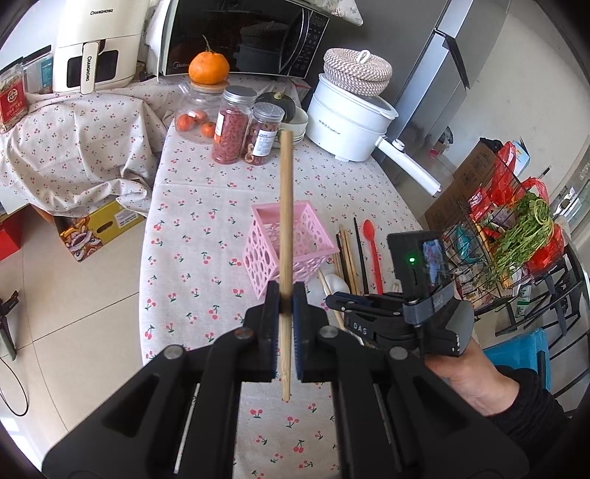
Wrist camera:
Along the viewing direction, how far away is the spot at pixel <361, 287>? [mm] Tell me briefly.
The spot at pixel <361, 287> sits about 342 mm away.
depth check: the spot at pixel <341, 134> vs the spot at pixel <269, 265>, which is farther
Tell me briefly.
The spot at pixel <341, 134> is deeper.
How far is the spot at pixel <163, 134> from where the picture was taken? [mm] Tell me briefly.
Around 483 mm.
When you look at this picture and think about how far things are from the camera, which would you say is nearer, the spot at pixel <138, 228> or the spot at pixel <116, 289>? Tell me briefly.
The spot at pixel <116, 289> is nearer the lens.
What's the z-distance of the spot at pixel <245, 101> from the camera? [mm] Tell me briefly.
Estimated at 326 mm.
